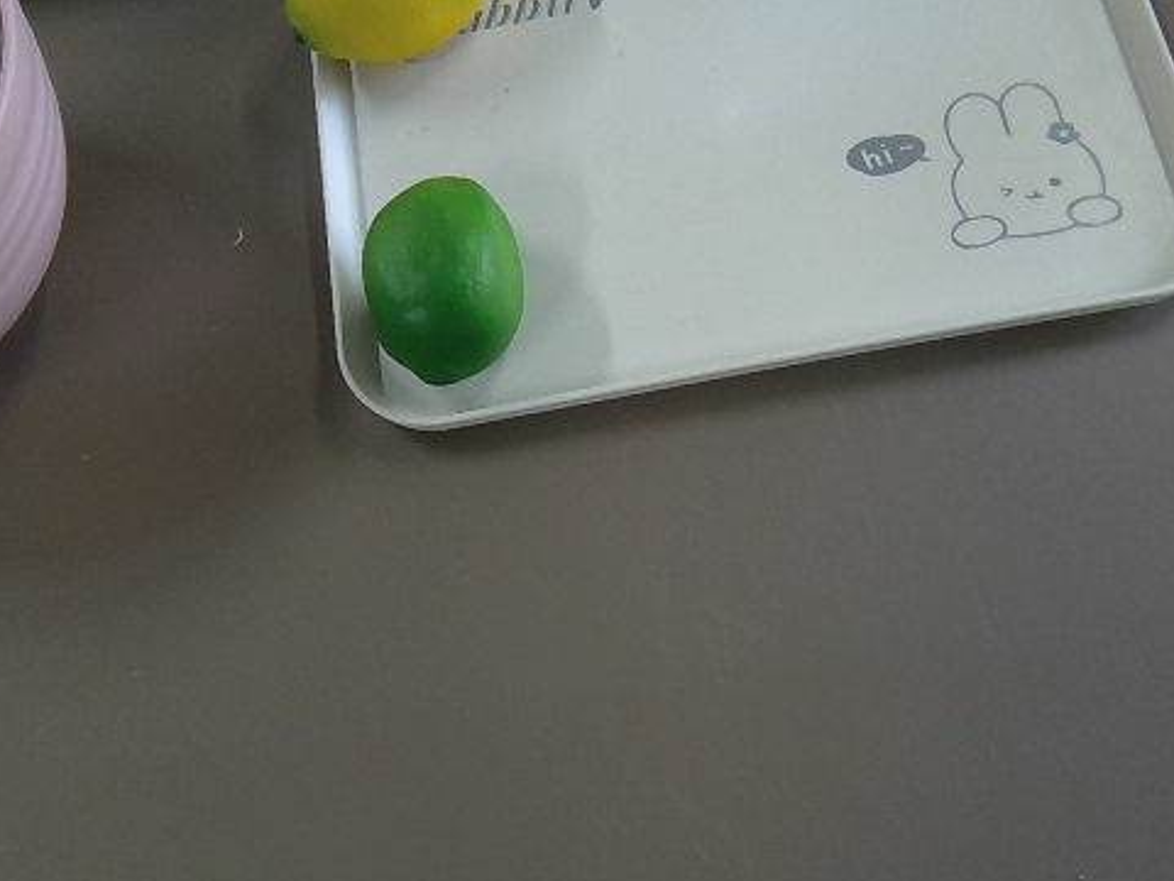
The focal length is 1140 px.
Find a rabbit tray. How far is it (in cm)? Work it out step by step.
Position in the image: (820, 289)
Edges: (323, 200), (1168, 48)
Apparent size = √((1168 − 323)² + (200 − 48)²) = 859 px
Physical size ≈ 31.0 cm
Distance from the camera = focal length × physical size / apparent size = 1140 × 31.0 / 859 = 41.1 cm
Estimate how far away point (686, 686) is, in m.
0.361
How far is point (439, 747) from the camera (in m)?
0.361
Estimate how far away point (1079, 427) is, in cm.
37.7
